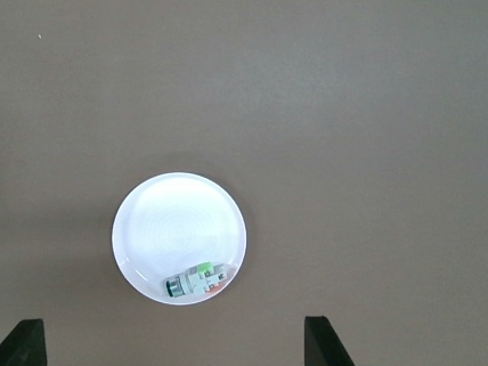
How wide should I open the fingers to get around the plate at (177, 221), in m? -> 0.184 m
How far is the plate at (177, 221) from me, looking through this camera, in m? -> 0.617 m
